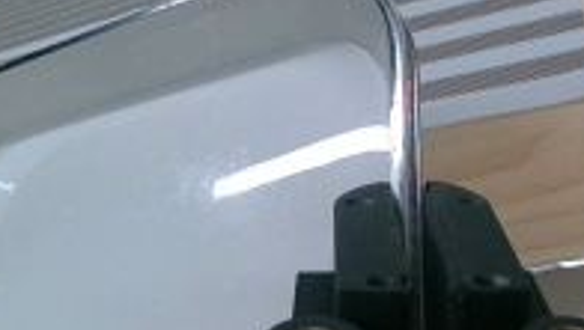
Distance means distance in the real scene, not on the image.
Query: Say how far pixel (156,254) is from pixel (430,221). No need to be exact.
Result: 10 centimeters
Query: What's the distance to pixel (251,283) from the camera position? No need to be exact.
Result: 15 centimeters
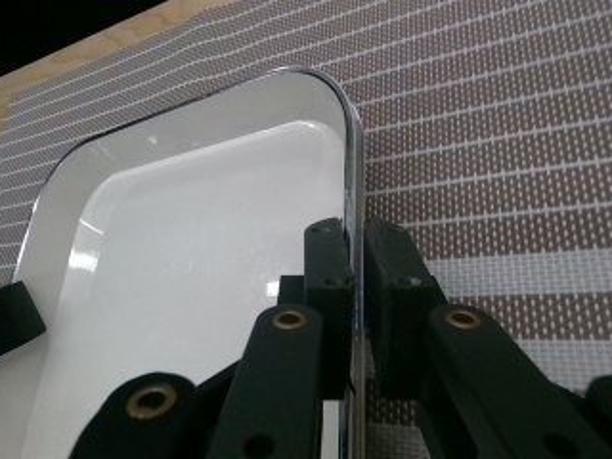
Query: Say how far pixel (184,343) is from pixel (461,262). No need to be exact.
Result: 9 centimeters
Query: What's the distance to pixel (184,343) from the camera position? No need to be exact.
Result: 14 centimeters
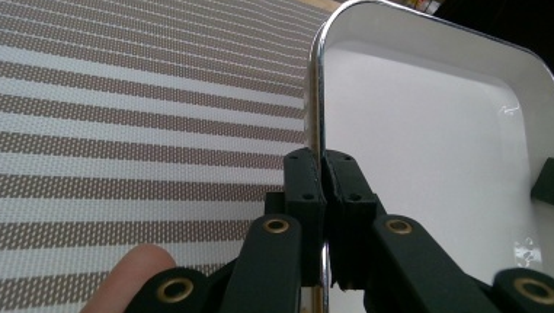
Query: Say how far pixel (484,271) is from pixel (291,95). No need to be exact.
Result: 17 centimeters
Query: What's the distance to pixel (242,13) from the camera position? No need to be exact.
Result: 29 centimeters
